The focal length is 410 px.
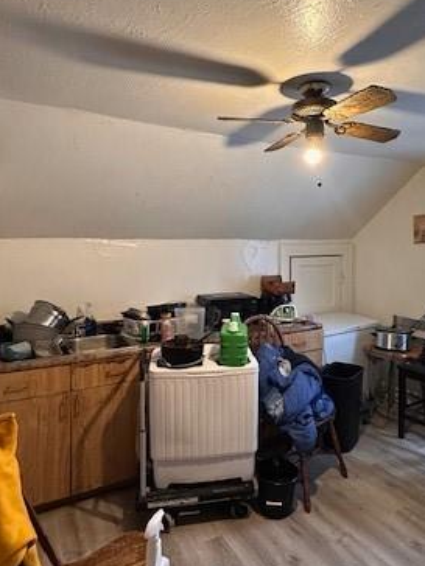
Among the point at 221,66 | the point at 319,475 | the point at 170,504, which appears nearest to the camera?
the point at 221,66

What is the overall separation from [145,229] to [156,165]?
26.0 inches

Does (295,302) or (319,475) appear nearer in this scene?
(319,475)

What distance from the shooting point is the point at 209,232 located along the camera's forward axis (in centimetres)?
364

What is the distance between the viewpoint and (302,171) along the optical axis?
332cm

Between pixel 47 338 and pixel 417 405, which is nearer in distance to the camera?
pixel 47 338

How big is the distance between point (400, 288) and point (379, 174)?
1187 millimetres

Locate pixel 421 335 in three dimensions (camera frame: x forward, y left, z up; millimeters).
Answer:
(3885, -2002, -483)

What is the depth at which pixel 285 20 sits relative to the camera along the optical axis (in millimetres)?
1326

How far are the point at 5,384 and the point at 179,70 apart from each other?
6.42 feet

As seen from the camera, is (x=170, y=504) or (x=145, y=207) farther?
(x=145, y=207)

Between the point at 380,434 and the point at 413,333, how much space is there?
1.03 meters

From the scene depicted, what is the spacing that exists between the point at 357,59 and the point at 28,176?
6.60 feet

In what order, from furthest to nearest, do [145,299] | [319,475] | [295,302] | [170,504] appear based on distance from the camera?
[295,302], [145,299], [319,475], [170,504]

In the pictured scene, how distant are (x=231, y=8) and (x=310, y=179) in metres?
2.31

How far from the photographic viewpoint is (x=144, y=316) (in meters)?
3.10

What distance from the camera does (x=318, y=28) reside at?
1375mm

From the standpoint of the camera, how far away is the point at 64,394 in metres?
2.64

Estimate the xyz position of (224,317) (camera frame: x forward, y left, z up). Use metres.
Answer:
(3.47, -0.11, -0.27)

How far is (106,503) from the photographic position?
273cm

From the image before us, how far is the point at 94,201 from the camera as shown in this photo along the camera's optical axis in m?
2.91

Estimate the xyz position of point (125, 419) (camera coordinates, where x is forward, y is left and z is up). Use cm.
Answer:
(282, 56, -88)

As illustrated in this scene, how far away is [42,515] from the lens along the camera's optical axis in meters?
2.62
